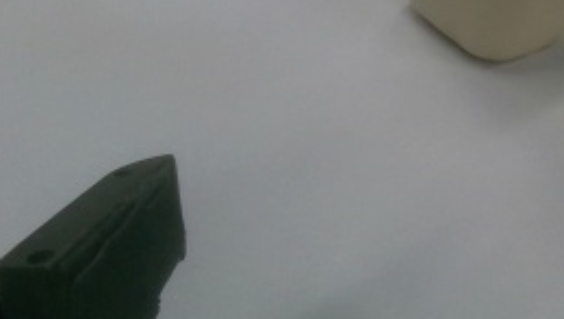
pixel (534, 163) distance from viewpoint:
0.194 metres
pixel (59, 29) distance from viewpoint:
0.249 metres
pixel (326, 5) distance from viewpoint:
0.274 metres
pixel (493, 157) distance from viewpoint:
0.196 metres
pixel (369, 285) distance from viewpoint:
0.157 metres
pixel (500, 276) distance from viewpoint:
0.158 metres
